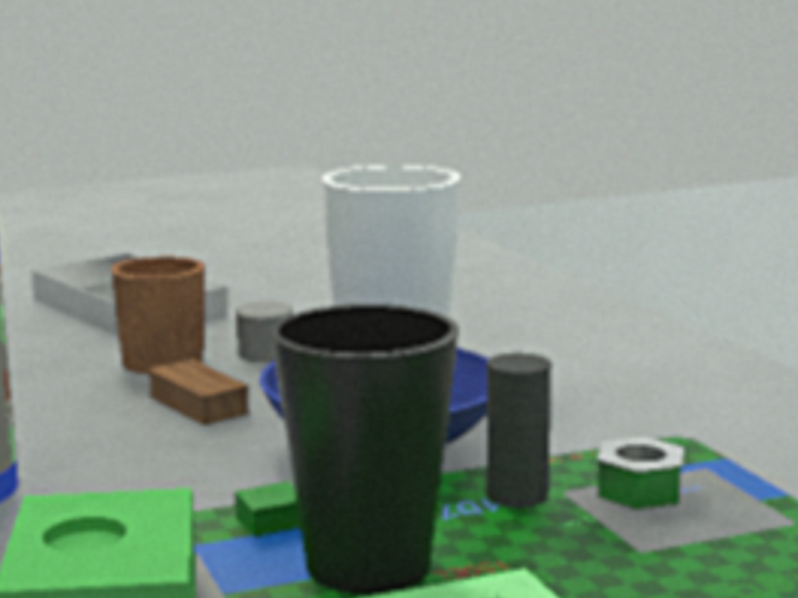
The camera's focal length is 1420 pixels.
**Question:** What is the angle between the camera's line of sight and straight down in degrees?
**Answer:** 75°

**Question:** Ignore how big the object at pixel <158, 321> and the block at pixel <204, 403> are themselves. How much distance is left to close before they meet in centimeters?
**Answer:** 3.0cm

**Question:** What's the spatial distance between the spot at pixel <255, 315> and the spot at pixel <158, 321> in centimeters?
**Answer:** 6.2cm

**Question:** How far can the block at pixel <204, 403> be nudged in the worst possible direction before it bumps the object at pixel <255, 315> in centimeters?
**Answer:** 5.6cm

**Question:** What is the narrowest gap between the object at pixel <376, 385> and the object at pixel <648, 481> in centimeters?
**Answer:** 10.1cm

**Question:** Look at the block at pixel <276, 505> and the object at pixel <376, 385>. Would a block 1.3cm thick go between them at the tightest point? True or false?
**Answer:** True

